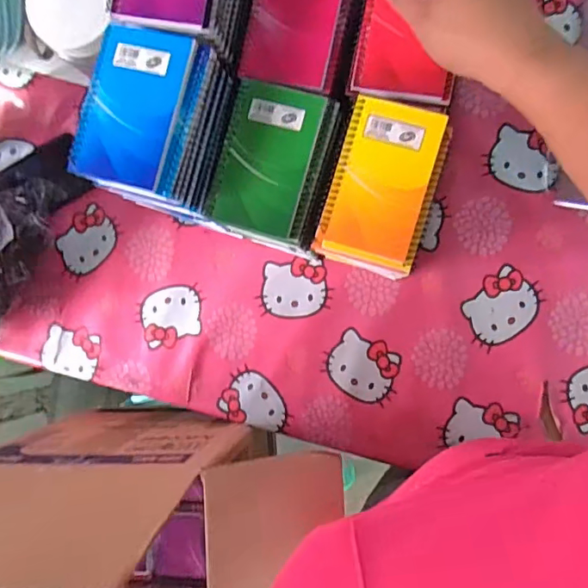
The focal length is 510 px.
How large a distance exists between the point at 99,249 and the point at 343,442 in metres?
0.385

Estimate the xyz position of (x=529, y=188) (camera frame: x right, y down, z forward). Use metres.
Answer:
(0.266, -0.119, 0.559)

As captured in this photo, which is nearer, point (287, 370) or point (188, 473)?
point (188, 473)

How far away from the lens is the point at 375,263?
45.0cm

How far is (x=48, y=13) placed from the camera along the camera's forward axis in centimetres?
50.7

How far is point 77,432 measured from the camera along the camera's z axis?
62.6cm

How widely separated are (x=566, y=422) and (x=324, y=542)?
0.388m

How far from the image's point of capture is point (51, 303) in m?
0.665

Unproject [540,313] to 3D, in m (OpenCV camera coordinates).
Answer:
(0.278, 0.022, 0.562)

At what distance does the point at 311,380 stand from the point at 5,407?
2.246ft

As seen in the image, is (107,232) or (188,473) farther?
(107,232)

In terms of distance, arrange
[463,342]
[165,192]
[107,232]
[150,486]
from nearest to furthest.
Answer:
[165,192] < [150,486] < [463,342] < [107,232]

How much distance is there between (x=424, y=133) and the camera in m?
0.432

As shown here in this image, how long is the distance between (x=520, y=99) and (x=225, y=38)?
0.924 feet

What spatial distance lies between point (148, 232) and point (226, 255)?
0.106 metres

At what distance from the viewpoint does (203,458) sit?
51.1 cm

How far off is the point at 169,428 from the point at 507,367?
0.403 metres

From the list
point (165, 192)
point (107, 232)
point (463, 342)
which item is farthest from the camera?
point (107, 232)

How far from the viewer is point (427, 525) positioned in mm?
265

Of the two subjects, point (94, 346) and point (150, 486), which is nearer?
point (150, 486)

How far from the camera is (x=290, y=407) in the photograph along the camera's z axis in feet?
2.001

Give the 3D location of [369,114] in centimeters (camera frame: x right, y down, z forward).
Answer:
(6.7, -15.7, 44.1)

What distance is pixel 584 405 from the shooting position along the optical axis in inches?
21.58
